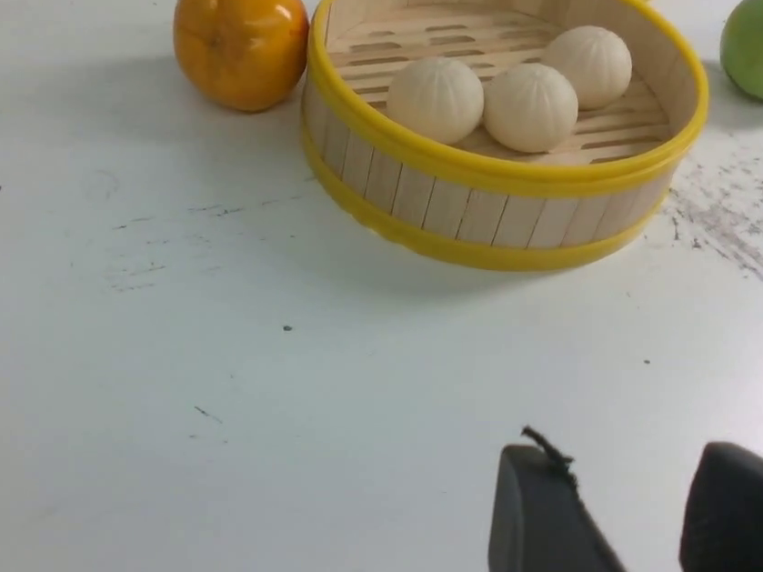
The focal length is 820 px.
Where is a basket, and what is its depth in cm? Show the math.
Pixel: (488, 206)
Endpoints: (302, 116), (706, 116)
Span in pixels = 706 - 302 = 404 px
Physical span ≈ 20.8 cm
Depth = focal length × physical span / span in pixels = 820 × 20.8 / 404 = 42.2 cm
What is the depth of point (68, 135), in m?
0.472
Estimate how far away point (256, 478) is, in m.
0.342
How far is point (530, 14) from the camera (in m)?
0.522
